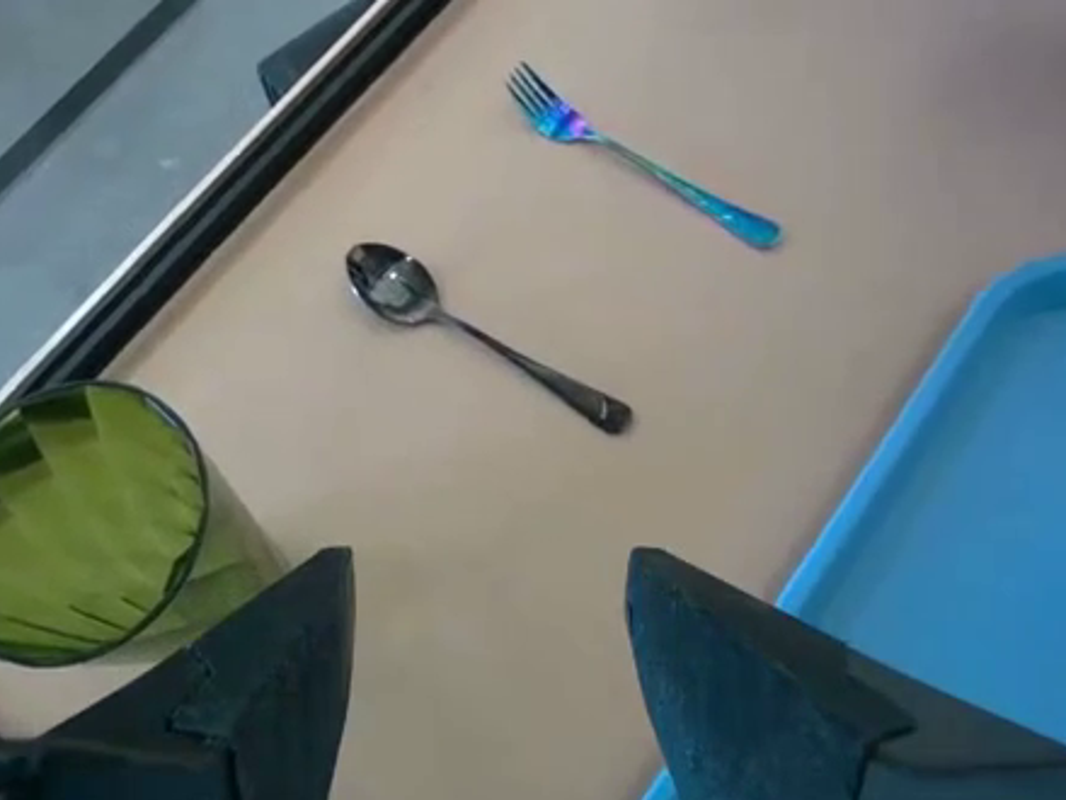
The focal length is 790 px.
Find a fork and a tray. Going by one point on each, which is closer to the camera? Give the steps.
Fork: pixel (551, 112), depth ≈ 46.3 cm
Tray: pixel (992, 568), depth ≈ 34.9 cm
Compare the depths: 34.9 < 46.3
Closer to the camera: tray
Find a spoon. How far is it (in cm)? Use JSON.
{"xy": [391, 277], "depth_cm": 41.9}
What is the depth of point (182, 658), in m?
0.072
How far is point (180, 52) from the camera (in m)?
1.790
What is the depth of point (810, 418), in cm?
38.7
